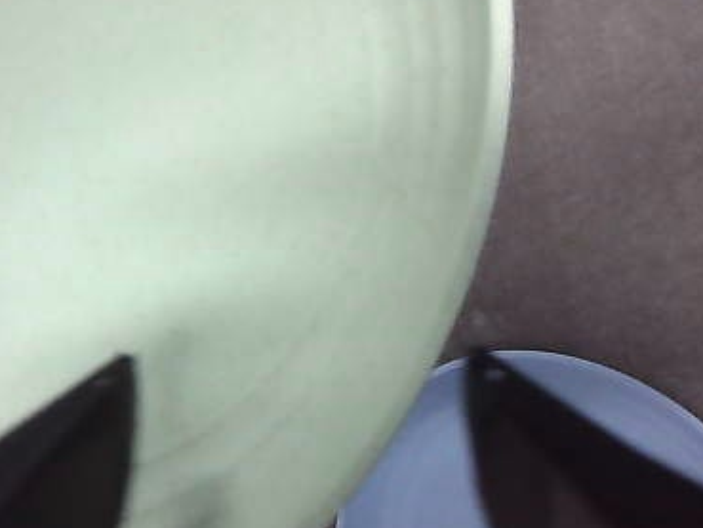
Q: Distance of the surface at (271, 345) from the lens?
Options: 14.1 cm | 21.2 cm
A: 14.1 cm
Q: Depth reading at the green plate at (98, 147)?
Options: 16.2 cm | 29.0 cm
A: 16.2 cm
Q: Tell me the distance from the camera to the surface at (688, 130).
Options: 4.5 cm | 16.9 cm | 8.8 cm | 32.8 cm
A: 32.8 cm
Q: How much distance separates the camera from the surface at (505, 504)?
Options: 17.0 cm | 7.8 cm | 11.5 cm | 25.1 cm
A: 11.5 cm
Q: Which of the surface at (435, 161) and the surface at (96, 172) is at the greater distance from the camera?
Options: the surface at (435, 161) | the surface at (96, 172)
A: the surface at (96, 172)
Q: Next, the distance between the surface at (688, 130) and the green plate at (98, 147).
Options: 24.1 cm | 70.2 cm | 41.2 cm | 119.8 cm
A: 24.1 cm
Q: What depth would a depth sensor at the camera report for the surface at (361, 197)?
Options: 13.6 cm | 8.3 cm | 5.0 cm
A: 13.6 cm
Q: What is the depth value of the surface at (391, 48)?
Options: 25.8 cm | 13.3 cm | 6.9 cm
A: 13.3 cm
